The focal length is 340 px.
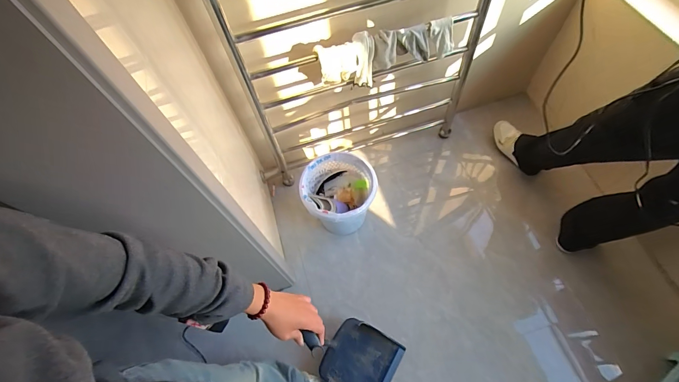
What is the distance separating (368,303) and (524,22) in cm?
117.6

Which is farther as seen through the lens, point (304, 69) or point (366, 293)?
point (366, 293)

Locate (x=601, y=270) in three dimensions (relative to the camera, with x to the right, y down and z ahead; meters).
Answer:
(0.933, 0.284, 1.201)

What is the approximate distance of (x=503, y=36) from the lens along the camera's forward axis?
126.8 cm

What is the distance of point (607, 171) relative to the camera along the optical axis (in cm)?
111.7

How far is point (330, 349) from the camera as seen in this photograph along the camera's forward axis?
1064 mm

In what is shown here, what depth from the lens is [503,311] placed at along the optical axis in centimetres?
117.9

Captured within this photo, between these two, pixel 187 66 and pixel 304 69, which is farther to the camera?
pixel 304 69

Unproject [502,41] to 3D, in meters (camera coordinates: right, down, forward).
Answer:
(0.623, -0.572, 1.291)

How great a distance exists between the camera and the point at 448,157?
6.463ft

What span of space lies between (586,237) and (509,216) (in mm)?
319

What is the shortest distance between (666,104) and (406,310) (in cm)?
92.4

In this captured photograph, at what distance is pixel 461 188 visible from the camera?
235.3 cm

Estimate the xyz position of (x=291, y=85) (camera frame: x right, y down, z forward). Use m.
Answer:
(-0.169, -0.371, 1.180)

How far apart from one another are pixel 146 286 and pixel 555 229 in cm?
138.8

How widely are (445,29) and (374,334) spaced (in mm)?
1017

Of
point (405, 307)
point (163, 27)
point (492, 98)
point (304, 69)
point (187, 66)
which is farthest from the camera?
point (492, 98)

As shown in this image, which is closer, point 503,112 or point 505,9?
point 505,9

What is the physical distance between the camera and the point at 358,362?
1.13 m

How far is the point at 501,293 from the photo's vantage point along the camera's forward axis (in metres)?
1.23

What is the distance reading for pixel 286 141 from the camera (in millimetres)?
1404

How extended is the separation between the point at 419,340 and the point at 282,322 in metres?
0.81

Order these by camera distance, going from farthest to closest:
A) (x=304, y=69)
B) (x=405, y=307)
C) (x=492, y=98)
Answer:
1. (x=492, y=98)
2. (x=405, y=307)
3. (x=304, y=69)
